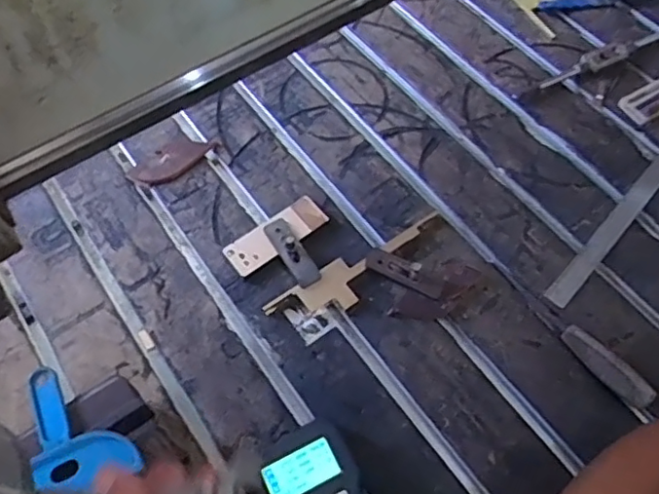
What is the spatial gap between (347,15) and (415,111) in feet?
1.302

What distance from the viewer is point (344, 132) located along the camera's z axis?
33.22 inches

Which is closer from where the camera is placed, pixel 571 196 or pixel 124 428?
pixel 124 428

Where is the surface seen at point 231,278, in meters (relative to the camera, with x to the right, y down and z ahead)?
(-0.120, 0.038, 0.735)

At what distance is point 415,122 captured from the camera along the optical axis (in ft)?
2.802

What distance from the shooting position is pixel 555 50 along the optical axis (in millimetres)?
921

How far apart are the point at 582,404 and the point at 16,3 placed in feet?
2.056

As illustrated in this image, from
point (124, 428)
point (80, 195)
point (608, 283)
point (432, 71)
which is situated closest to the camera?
point (124, 428)

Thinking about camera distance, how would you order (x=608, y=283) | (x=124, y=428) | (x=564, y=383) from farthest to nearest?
(x=608, y=283)
(x=564, y=383)
(x=124, y=428)

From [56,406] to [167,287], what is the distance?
0.211 meters

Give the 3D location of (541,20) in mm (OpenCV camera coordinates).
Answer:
(339, -361, 952)

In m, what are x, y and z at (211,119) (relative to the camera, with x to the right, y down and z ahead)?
(-0.168, -0.182, 0.858)

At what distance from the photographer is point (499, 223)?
30.29 inches

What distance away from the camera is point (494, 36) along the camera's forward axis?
0.933 m

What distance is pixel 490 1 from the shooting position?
981 millimetres

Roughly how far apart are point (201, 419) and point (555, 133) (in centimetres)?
60.1

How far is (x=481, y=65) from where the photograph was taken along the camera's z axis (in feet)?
2.974

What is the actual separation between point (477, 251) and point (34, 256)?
553 mm

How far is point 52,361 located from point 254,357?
0.760ft

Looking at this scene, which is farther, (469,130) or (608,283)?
(469,130)

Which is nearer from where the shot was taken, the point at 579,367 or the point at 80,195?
the point at 579,367

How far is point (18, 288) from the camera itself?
734 millimetres

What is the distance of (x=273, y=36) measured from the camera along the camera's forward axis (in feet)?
1.519
